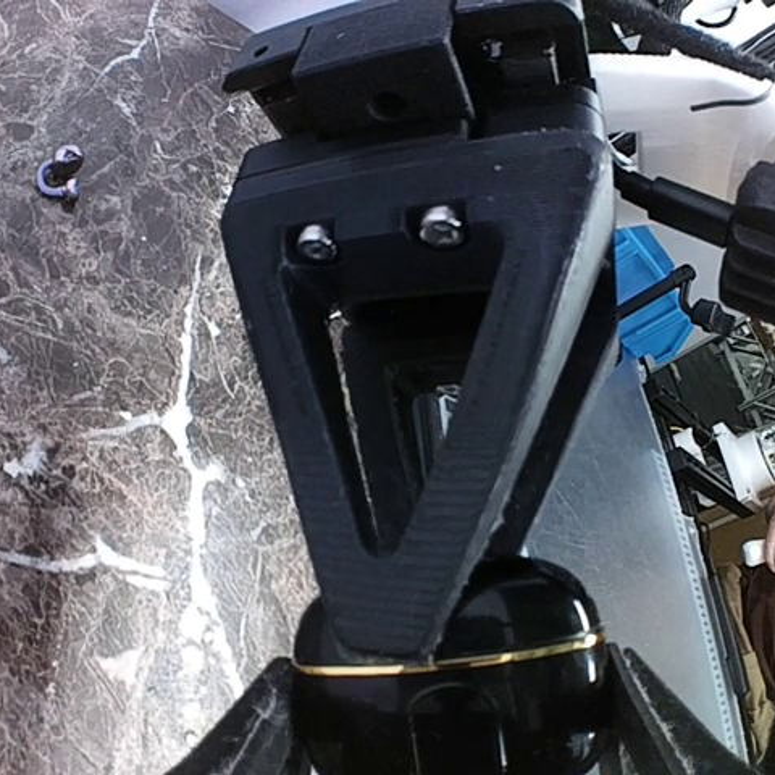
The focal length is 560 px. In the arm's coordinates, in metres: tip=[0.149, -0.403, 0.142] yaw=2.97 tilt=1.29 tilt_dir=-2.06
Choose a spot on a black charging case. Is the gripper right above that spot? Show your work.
Black charging case: at (448, 703)
Spot straight below the gripper: (455, 684)
Gap right in the image ≈ -0.015 m
Gap up in the image ≈ -0.007 m
Image right, in the arm's axes = (cos(yaw), sin(yaw)) = (cos(2.97), sin(2.97)) = (-0.985, 0.171)
Image up, in the arm's axes = (-sin(yaw), cos(yaw)) = (-0.171, -0.985)
Move = gap right × image right + gap up × image up = -0.015 × (-0.985, 0.171) + (-0.007) × (-0.171, -0.985) = (0.016, 0.004) m
New position = tip + move = (0.149, -0.403) + (0.016, 0.004) = (0.165, -0.399) m
Length of the move = √(0.016² + 0.004²) = 0.016 m
Lined up (within 0.02 m)? 0.016 < 0.02, so yes
